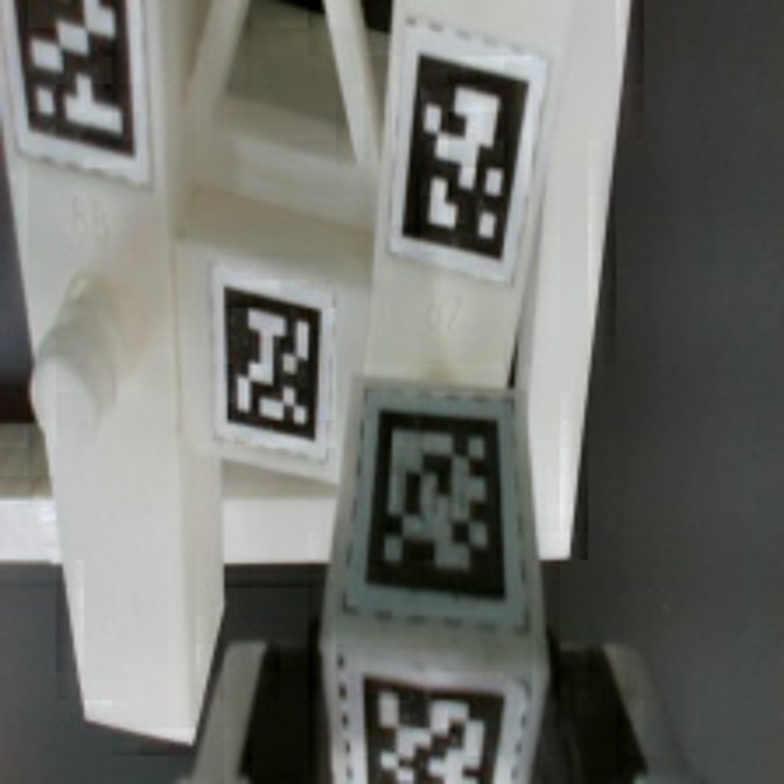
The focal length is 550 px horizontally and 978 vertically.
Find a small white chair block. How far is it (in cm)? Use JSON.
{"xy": [470, 96], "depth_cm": 9.7}
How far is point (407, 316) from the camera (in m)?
0.11
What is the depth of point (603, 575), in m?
0.27
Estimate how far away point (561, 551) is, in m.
0.22
